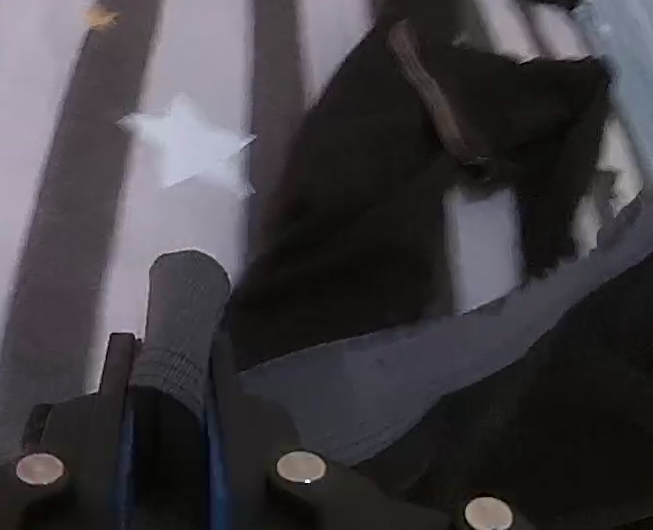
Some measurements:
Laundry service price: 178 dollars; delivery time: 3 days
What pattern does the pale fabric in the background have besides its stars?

Wide dark stripes

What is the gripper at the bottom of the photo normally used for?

It is used for grasping and picking up objects.

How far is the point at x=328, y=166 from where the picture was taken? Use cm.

32.7 cm

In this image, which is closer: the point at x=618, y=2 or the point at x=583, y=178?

The point at x=583, y=178

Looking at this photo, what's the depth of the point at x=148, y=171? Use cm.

28.4 cm

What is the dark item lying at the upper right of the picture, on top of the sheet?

A piece of black fabric, probably clothing

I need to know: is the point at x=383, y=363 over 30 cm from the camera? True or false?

False

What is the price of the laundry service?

The laundry service costs 178 dollars.

